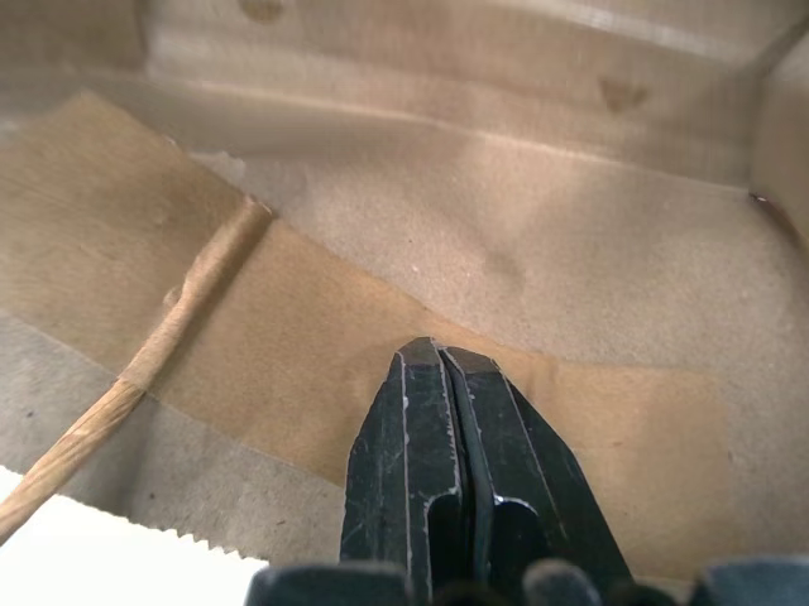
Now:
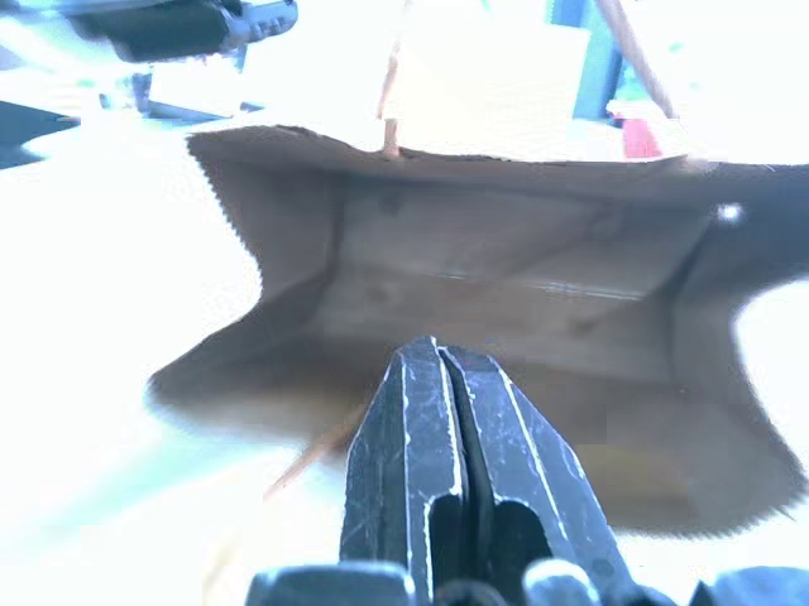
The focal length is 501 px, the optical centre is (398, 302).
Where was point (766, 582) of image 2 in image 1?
on the gripper
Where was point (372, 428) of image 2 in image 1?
on the gripper
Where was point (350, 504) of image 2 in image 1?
on the gripper
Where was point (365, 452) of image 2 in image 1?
on the gripper
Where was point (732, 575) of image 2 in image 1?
on the gripper
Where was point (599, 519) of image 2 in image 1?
on the gripper
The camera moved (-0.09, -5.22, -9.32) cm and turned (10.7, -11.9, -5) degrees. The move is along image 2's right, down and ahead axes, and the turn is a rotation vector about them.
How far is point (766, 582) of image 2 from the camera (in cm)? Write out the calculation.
In image 1: it moves with the camera, so can't triangulate
Depth ≈ 5.1 cm
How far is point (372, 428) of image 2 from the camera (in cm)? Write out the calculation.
In image 1: it moves with the camera, so can't triangulate
Depth ≈ 6.9 cm
